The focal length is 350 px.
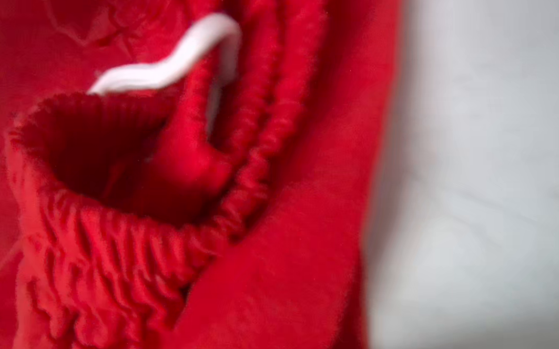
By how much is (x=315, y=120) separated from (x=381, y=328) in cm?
5.0

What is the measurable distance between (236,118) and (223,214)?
0.071 ft

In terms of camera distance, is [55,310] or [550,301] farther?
[55,310]

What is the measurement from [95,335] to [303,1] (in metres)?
0.092

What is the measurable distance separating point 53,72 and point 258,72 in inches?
5.36

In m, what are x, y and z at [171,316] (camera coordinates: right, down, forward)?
(-0.027, 0.033, 0.085)

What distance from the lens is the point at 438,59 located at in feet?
0.301

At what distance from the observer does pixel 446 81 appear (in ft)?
0.291

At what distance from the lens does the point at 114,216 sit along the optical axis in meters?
0.077

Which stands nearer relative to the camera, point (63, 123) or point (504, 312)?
point (504, 312)

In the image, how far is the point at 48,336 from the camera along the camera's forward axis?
3.40 inches

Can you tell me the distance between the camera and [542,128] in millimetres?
73

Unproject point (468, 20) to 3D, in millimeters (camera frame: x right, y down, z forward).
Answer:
(46, -34, 90)

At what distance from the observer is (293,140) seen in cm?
8.7

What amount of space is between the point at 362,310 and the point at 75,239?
0.225 ft

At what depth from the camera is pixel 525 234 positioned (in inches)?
2.72

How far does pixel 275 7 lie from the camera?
93 millimetres

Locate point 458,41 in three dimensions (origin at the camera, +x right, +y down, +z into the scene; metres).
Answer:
(0.043, -0.029, 0.090)

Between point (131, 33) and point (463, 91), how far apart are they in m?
0.118

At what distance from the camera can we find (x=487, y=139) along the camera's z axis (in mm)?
79

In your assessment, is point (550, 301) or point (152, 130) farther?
point (152, 130)
